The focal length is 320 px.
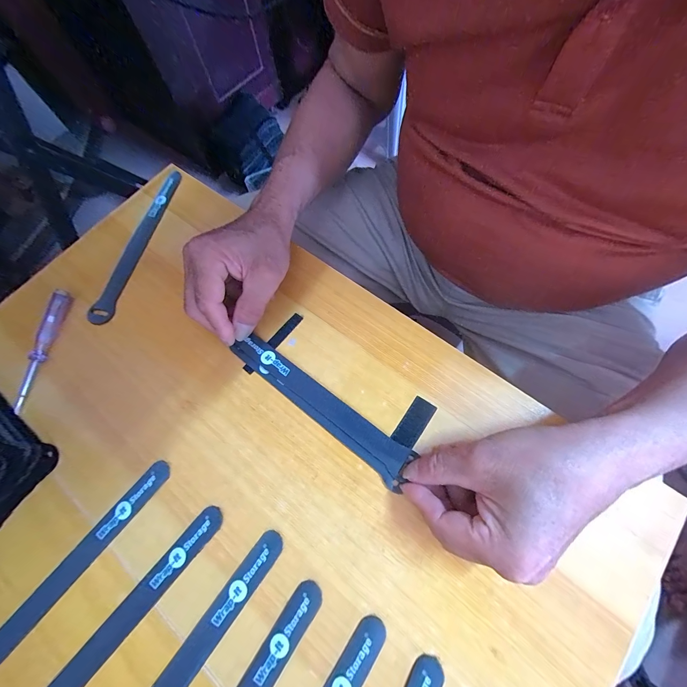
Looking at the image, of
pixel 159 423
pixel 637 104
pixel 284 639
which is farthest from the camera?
pixel 159 423

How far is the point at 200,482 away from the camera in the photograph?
0.257m

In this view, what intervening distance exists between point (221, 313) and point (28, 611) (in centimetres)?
25.7

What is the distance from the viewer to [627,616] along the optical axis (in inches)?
8.29

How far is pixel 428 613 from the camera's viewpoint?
219 mm

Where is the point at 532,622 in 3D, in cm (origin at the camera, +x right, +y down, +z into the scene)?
(12.7, 18.7, 21.2)

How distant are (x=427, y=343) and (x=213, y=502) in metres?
0.223

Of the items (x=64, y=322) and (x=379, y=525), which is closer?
(x=379, y=525)

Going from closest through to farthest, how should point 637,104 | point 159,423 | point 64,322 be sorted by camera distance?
point 637,104
point 159,423
point 64,322

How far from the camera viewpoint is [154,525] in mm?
248

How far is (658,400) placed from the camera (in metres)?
0.197

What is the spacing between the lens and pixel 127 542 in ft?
0.801

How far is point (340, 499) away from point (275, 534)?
0.180 feet

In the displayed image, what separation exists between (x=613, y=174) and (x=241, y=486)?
1.132 ft

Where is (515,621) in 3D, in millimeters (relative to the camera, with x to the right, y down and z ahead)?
(116, 187, 213)

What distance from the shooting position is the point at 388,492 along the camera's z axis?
246 mm

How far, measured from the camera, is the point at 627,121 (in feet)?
0.605

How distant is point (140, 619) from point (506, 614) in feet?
0.844

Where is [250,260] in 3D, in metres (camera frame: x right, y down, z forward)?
(-0.077, -0.069, 0.263)

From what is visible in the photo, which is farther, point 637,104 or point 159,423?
point 159,423

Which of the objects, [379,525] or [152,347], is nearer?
[379,525]

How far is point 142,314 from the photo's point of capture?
350 millimetres
